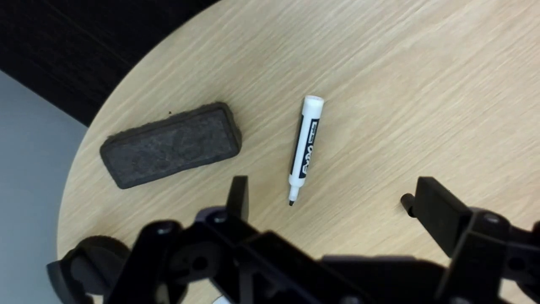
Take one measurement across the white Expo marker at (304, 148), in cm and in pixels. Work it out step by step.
True size ≈ 11.3 cm
Edges: (294, 202), (314, 96)
Size in pixels = √((314 - 294)² + (202 - 96)²) = 108 px
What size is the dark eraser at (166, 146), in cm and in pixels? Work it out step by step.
True size ≈ 12.7 cm
Edges: (105, 166), (235, 125)
Size in pixels = √((235 - 105)² + (166 - 125)²) = 136 px
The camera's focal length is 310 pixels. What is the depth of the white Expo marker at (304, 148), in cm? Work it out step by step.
Distance from the camera = focal length · true size / size in pixels = 310 · 11.3 / 108 = 32.4 cm
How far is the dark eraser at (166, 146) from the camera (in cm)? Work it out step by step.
Distance from the camera = focal length · true size / size in pixels = 310 · 12.7 / 136 = 28.9 cm
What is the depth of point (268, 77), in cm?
29.1
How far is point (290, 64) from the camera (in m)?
0.29
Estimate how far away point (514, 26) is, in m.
0.28
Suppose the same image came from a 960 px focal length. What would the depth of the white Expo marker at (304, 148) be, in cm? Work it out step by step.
Distance from the camera = focal length · true size / size in pixels = 960 · 11.3 / 108 = 100.4 cm
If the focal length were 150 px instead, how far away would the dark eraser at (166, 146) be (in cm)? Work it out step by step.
Distance from the camera = focal length · true size / size in pixels = 150 · 12.7 / 136 = 14.0 cm
